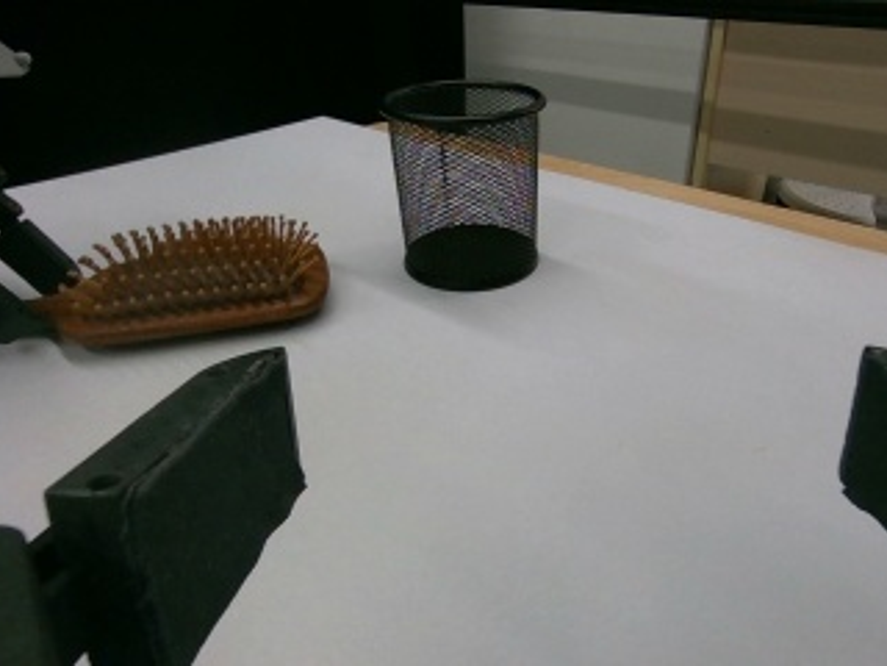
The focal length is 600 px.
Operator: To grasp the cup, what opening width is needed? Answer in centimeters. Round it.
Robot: ~8 cm.
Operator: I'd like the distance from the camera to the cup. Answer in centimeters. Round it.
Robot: ~29 cm.
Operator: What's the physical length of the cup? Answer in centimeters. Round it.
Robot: ~13 cm.
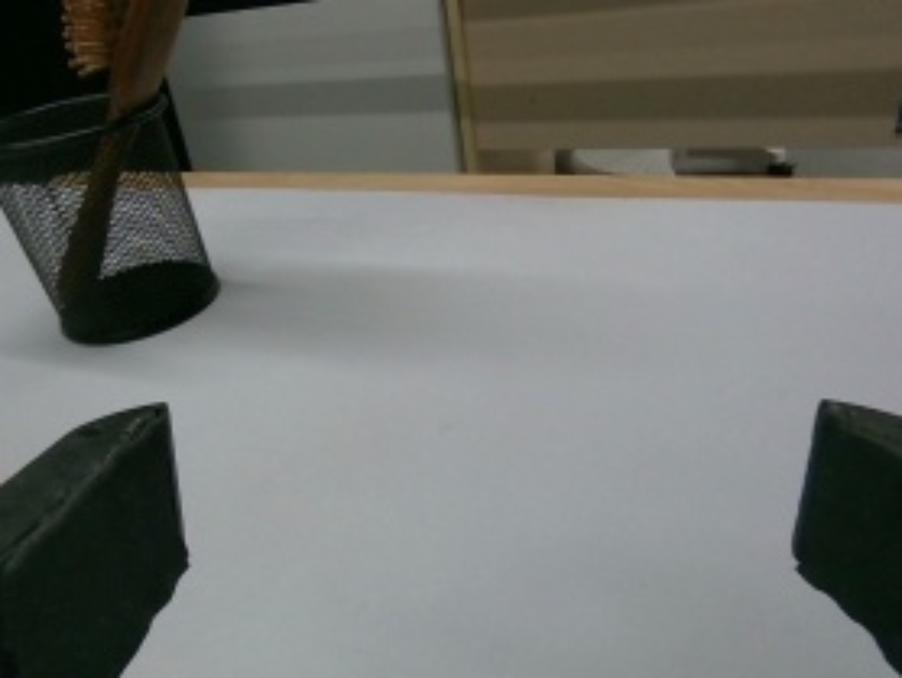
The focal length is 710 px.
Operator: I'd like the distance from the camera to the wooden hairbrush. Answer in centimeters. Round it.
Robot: ~28 cm.
